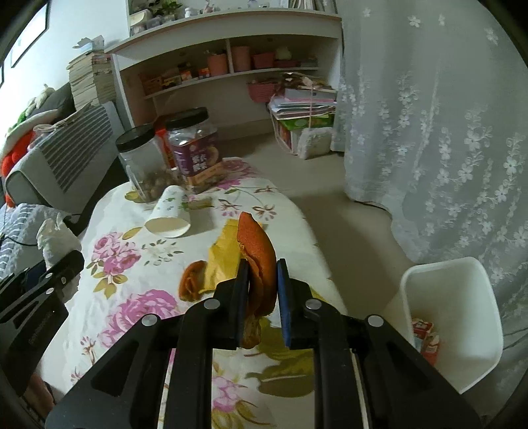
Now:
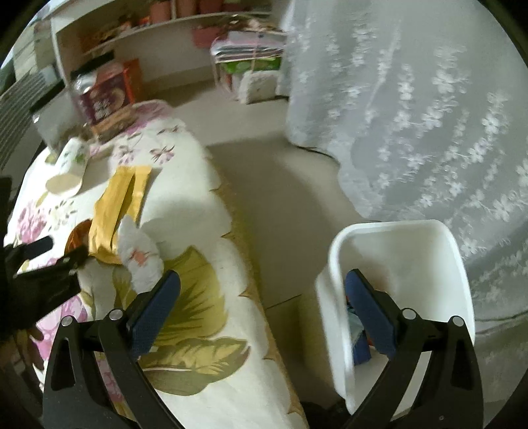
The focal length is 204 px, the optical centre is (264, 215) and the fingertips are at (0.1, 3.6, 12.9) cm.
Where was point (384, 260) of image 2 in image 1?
[433, 294]
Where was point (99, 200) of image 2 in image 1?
[213, 246]
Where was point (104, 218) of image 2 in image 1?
[225, 262]
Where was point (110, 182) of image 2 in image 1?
[223, 231]
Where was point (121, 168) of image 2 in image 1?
[231, 221]
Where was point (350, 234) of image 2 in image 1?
[411, 273]
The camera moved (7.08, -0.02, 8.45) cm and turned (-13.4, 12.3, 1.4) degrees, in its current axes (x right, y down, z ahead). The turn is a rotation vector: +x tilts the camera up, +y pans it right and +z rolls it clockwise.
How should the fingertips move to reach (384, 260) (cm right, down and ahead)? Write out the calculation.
In image 1: (433, 294)
Lens distortion: too large to triangulate
Depth ≈ 29.8 cm
Right of the camera ≈ 20.5 cm
Down from the camera ≈ 7.7 cm
Offset = (right, down, depth) - fingertips = (20.5, 7.7, 29.8) - (0.1, 3.6, 12.9) = (20.4, 4.1, 16.9) cm
Between the fingers? no
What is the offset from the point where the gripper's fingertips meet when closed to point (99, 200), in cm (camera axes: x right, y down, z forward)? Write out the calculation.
In image 1: (213, 246)
Lens distortion: too large to triangulate
Depth ≈ 19.2 cm
Right of the camera ≈ -20.7 cm
Down from the camera ≈ -1.9 cm
Offset = (right, down, depth) - fingertips = (-20.7, -1.9, 19.2) - (0.1, 3.6, 12.9) = (-20.8, -5.5, 6.3) cm
Between the fingers? no
